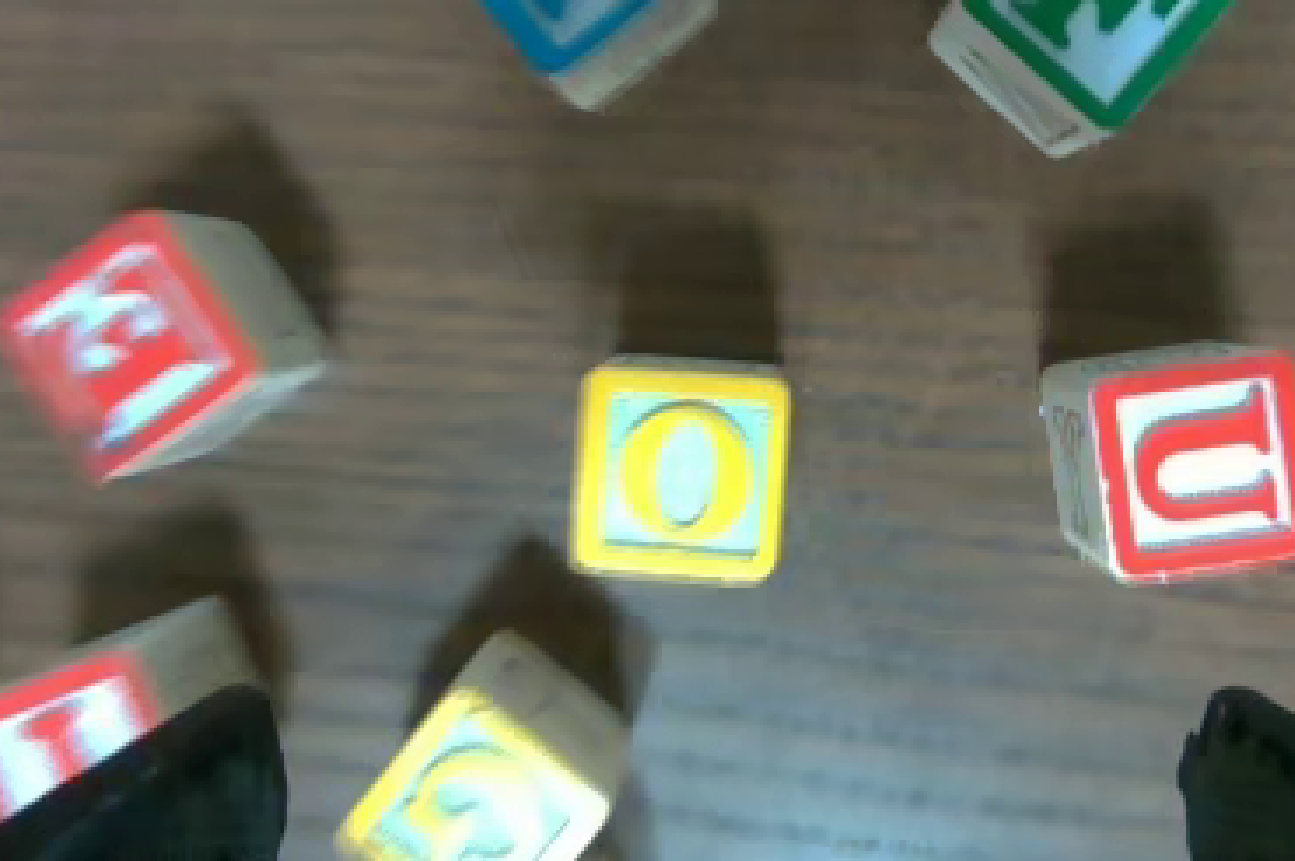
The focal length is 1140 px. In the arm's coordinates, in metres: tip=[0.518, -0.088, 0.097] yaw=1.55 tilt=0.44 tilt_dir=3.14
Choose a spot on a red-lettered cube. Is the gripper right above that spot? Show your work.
Red-lettered cube: at (162, 337)
Spot straight below the gripper: (722, 579)
Error right in the image: about -0.082 m
Error up in the image: about 0.034 m
Image right, in the arm's axes = (cos(yaw), sin(yaw)) = (cos(1.55), sin(1.55)) = (0.021, 1.000)
Image up, in the arm's axes = (-sin(yaw), cos(yaw)) = (-1.000, 0.021)
Move = error right * image right + error up * image up = -0.082 * (0.021, 1.000) + 0.034 * (-1.000, 0.021) = (-0.036, -0.081) m
Target = tip + move = (0.518, -0.088) + (-0.036, -0.081) = (0.482, -0.169) m
Distance to move = sqrt((-0.036)^2 + (-0.081)^2) = 0.089 m
Lined up (within 0.02 m)? 0.089 >= 0.02, so no
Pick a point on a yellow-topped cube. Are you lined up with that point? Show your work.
Yellow-topped cube: at (684, 418)
Spot straight below the gripper: (722, 579)
Error right in the image: about -0.005 m
Error up in the image: about 0.023 m
Image right, in the arm's axes = (cos(yaw), sin(yaw)) = (cos(1.55), sin(1.55)) = (0.021, 1.000)
Image up, in the arm's axes = (-sin(yaw), cos(yaw)) = (-1.000, 0.021)
Move = error right * image right + error up * image up = -0.005 * (0.021, 1.000) + 0.023 * (-1.000, 0.021) = (-0.023, -0.005) m
Target = tip + move = (0.518, -0.088) + (-0.023, -0.005) = (0.495, -0.093) m
Distance to move = sqrt((-0.023)^2 + (-0.005)^2) = 0.024 m
Lined up (within 0.02 m)? 0.024 >= 0.02, so no
